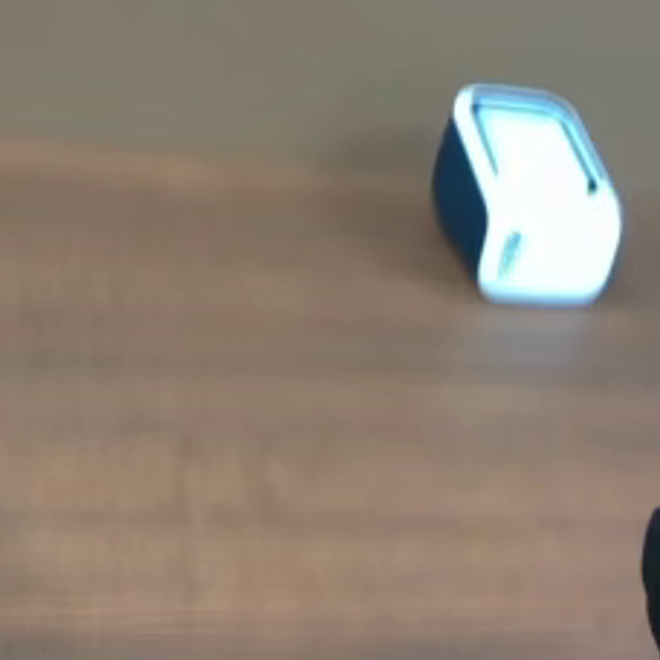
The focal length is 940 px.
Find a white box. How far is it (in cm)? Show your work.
Location: (534, 198)
Edges: (435, 195), (618, 195)
Apparent size = 618 - 435 = 183 px
Physical size: about 11.0 cm
Distance from the camera = focal length * physical size / apparent size = 940 * 11.0 / 183 = 56.5 cm
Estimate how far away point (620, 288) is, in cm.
60.6
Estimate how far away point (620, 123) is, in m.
0.701
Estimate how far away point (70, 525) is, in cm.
37.0
